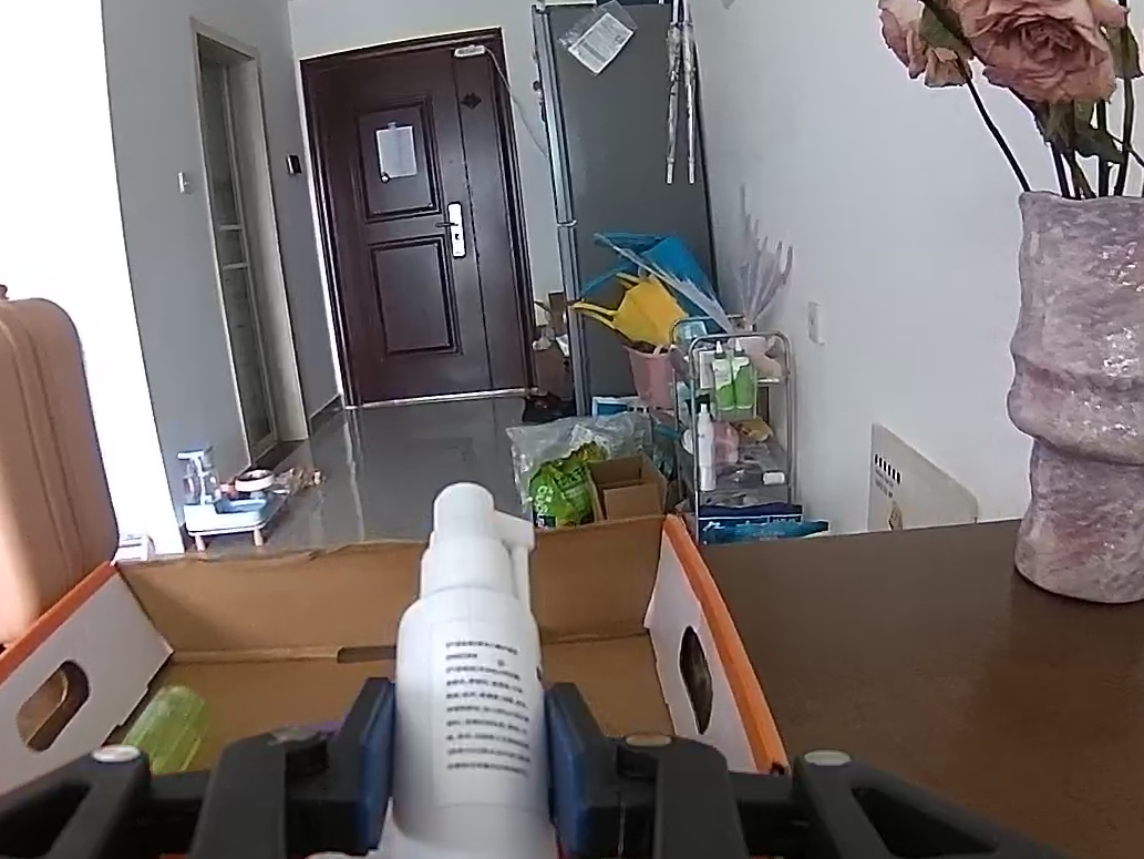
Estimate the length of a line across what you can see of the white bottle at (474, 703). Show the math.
Real size ≈ 2.3 cm
Endpoints: (396, 707), (543, 700)
Apparent size = sqrt((543 - 396)^2 + (707 - 700)^2) = 147 px
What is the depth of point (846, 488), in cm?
156.1
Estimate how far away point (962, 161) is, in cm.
89.5
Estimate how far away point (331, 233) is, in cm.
461.2
